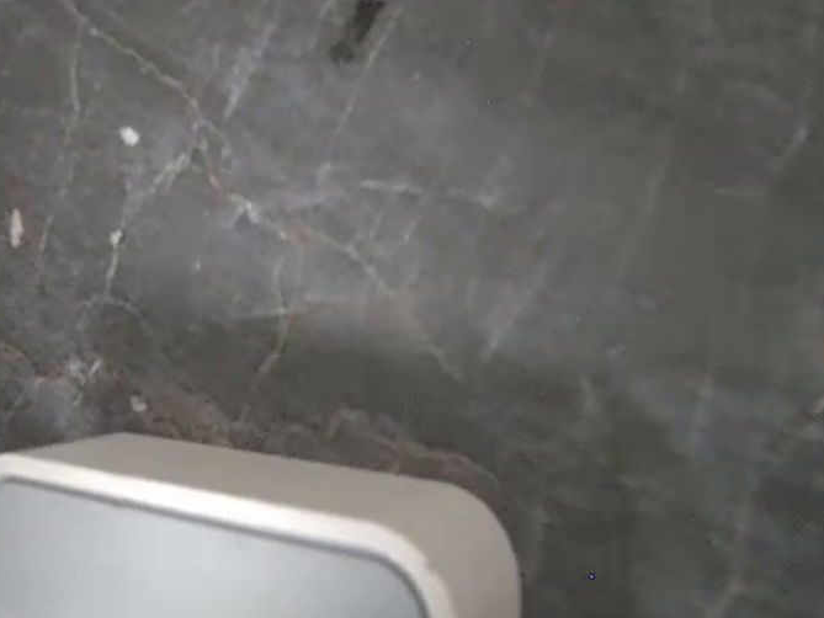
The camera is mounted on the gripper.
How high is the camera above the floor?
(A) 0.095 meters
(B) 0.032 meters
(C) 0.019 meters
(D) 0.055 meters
(A) 0.095 meters
